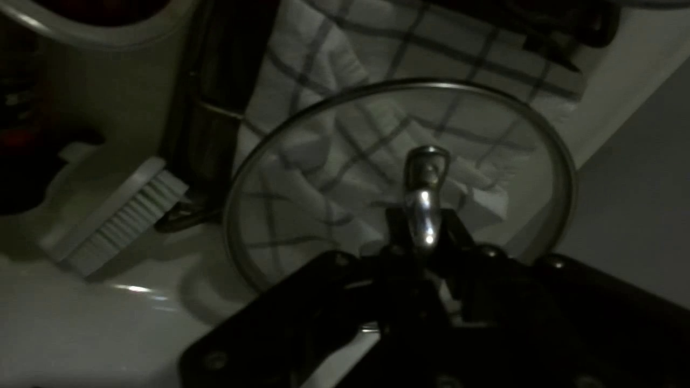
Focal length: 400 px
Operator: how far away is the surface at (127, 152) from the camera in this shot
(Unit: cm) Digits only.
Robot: 25.2
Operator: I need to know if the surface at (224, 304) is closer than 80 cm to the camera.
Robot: yep
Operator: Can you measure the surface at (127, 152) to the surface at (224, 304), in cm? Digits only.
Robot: 17.4
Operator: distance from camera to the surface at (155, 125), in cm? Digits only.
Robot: 24.4
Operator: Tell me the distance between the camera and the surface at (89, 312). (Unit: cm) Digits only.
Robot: 34.4
